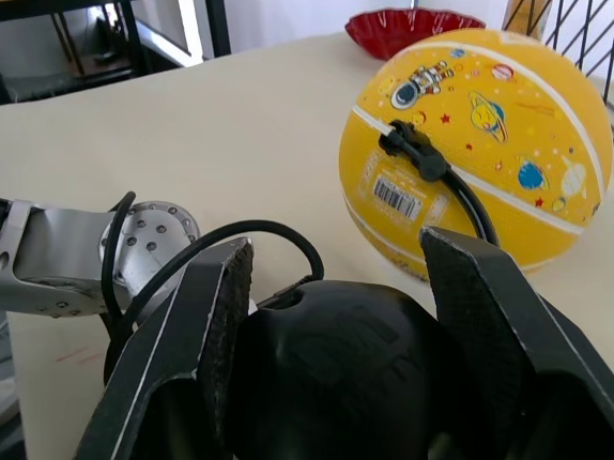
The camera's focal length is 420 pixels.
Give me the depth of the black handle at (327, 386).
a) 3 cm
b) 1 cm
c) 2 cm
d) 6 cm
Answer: d
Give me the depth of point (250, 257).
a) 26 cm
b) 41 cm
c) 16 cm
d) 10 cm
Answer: d
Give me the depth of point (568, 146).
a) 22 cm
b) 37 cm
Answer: a
